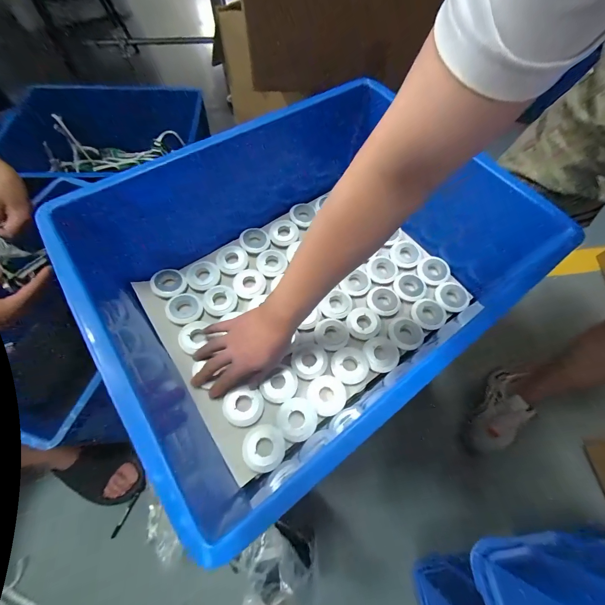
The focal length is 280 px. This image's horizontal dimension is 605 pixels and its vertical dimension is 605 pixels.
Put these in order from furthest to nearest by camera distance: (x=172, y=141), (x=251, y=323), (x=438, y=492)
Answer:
(x=172, y=141) → (x=438, y=492) → (x=251, y=323)

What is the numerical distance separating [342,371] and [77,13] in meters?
2.032

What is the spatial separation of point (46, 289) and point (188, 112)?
755 mm

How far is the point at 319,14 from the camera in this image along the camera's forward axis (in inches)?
19.28

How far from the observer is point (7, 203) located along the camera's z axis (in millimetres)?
502

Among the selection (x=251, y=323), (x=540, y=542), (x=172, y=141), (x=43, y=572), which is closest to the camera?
(x=251, y=323)

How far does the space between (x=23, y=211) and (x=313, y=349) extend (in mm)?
596

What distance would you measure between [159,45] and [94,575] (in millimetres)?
1827

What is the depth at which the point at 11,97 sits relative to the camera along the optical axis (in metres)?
0.805

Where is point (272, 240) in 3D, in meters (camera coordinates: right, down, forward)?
(-0.058, -0.121, 0.548)

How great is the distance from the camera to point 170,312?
0.460 metres

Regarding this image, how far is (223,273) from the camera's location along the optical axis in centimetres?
51.1

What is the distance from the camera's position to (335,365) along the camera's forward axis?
0.442 m

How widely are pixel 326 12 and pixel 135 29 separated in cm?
170.0

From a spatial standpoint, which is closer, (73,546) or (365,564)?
(73,546)

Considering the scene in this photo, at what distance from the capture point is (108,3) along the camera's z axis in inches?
51.69

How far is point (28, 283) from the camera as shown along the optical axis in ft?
1.561

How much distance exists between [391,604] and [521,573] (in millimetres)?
443

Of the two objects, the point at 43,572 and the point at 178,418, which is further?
the point at 43,572

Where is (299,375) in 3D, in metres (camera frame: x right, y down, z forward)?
(-0.005, 0.113, 0.436)

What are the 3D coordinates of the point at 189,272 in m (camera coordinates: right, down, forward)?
(-0.200, -0.054, 0.500)

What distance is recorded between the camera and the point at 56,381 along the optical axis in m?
0.508

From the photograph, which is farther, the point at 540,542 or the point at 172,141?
the point at 172,141
